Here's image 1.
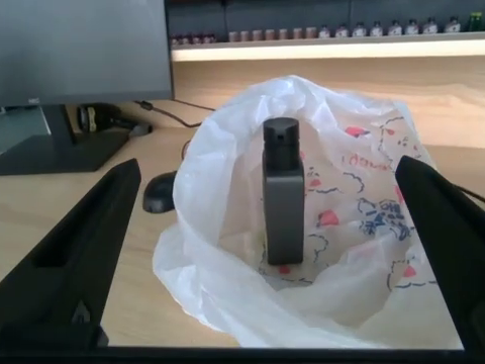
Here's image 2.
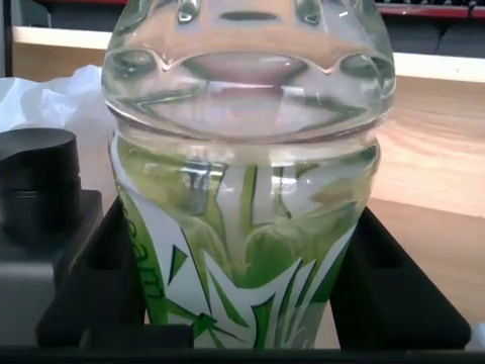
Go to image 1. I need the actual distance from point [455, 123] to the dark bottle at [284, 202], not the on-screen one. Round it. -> I get 42 cm.
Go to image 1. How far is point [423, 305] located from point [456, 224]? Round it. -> ~18 cm
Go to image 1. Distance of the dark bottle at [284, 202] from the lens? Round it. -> Estimated at 29 cm.
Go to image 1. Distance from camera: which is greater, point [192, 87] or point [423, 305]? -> Farther: point [192, 87]
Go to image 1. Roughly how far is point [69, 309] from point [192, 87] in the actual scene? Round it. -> approx 65 cm
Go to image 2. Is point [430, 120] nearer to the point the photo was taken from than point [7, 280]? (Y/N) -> N
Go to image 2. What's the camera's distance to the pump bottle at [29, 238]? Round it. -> Roughly 12 cm.
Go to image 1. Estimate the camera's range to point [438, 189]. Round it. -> It's about 10 cm away.
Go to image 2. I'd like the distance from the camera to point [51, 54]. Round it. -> About 43 cm from the camera.
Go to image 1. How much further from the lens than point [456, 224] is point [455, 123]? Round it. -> The gap is 45 cm.
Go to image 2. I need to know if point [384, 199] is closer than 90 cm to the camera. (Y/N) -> Y
